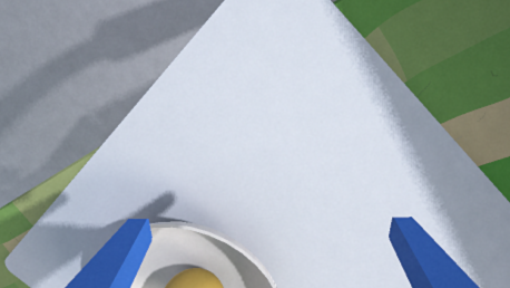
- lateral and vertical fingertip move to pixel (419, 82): 0.105 m to the right, 0.010 m up
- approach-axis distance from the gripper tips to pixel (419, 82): 0.134 m
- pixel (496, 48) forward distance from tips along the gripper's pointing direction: 0.130 m
